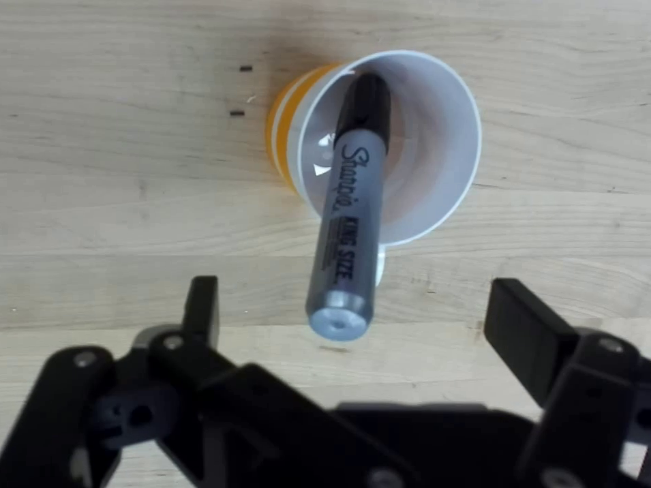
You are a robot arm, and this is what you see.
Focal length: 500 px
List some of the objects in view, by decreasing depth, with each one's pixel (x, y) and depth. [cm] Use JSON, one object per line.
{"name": "white and orange mug", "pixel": [432, 161], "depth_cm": 21.4}
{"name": "gray Sharpie marker", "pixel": [339, 302], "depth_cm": 14.6}

